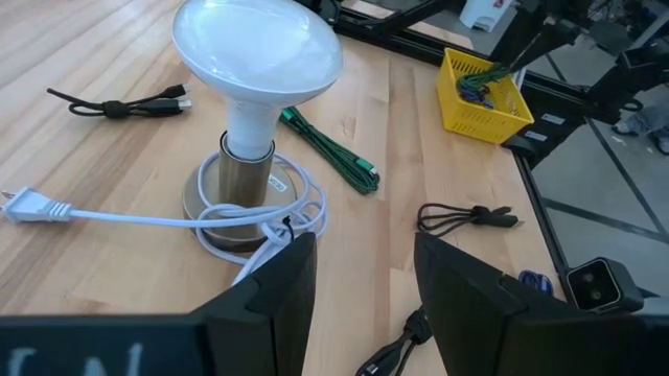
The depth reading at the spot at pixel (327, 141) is 15.1 inches.
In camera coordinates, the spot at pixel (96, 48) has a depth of 15.6 inches.
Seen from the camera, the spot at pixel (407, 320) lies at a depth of 10.8 inches.
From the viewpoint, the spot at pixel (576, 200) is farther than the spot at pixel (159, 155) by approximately 64.6 inches.
